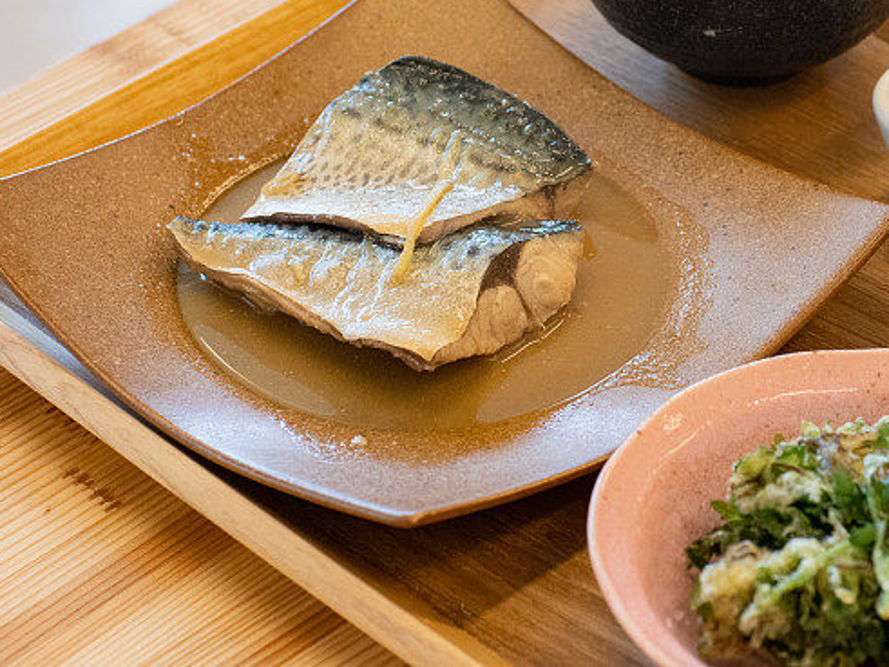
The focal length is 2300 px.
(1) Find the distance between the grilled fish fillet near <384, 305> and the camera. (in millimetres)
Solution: The grilled fish fillet near <384, 305> sits about 645 mm away.
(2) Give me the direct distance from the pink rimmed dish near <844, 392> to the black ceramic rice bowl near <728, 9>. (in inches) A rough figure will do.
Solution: About 6 in, straight-line.
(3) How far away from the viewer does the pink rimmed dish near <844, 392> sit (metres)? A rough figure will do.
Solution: Roughly 0.61 m from the viewpoint.
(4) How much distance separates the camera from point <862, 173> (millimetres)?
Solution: Point <862, 173> sits about 732 mm away.
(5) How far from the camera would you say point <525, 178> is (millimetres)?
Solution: Close to 678 mm.
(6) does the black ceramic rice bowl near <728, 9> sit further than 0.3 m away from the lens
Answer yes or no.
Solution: Yes
